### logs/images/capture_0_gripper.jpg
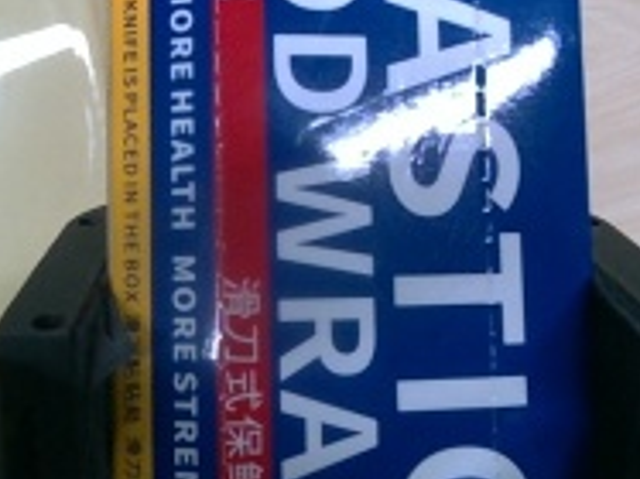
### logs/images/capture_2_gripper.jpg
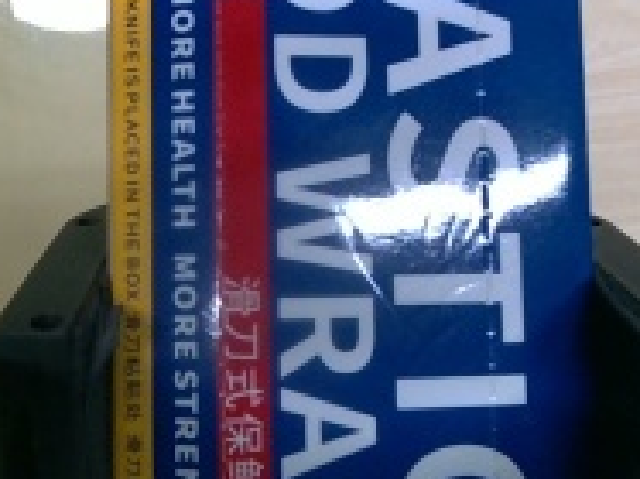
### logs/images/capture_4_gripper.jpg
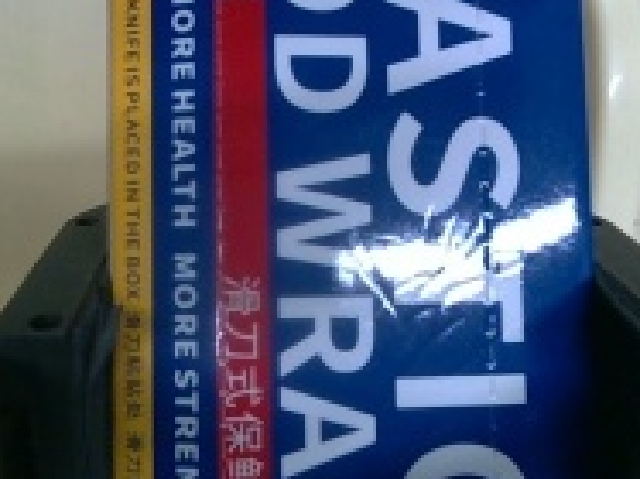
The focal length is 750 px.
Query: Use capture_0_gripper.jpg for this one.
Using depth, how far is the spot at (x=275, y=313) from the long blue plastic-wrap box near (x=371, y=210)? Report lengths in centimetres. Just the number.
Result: 1.6
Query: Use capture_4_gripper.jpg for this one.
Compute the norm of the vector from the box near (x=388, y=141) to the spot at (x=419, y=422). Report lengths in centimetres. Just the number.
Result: 3.1
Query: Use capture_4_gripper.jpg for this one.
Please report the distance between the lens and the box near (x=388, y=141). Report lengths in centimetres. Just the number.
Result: 8.4
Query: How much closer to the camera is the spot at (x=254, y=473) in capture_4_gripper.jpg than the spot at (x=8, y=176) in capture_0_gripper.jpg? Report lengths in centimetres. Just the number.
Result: 26.3
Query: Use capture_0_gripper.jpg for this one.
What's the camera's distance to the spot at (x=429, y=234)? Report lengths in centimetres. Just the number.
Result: 8.6
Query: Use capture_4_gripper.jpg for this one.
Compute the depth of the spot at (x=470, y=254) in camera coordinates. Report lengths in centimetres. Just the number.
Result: 8.5
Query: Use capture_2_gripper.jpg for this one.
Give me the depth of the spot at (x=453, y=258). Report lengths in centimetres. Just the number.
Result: 8.6
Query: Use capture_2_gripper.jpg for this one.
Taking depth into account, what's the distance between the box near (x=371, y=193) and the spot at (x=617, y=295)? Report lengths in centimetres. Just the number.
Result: 2.9
